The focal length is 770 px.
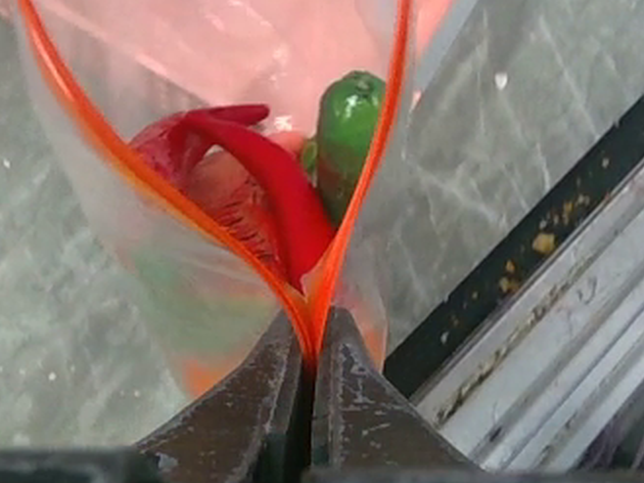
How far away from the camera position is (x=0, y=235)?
0.42m

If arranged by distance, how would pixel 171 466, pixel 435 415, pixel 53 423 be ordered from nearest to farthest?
pixel 171 466 < pixel 53 423 < pixel 435 415

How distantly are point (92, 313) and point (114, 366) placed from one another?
0.03m

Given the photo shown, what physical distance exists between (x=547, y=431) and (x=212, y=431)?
0.39 m

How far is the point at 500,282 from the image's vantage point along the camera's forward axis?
18.68 inches

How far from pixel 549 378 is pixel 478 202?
113mm

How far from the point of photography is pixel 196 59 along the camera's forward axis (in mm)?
430

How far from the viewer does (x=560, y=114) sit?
493 mm

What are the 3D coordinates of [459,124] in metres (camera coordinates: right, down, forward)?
(0.087, -0.074, 0.479)

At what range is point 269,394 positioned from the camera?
98mm

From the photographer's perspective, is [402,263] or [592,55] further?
[592,55]

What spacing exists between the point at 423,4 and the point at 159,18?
6.72 inches

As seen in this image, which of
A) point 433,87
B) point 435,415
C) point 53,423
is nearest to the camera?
point 53,423

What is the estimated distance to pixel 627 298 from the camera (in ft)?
1.54

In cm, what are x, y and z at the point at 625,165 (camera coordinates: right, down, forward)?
(20.3, -5.1, 50.3)

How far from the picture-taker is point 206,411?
0.304ft

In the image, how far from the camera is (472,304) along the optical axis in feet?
1.54

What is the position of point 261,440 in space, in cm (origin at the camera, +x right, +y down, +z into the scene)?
(-0.6, 2.1, 8.2)

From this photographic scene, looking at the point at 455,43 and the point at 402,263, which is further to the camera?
the point at 455,43

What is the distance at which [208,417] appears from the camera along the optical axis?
0.09 m

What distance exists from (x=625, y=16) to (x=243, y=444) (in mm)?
522

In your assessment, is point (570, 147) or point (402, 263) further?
point (570, 147)

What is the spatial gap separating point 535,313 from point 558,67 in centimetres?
16.8
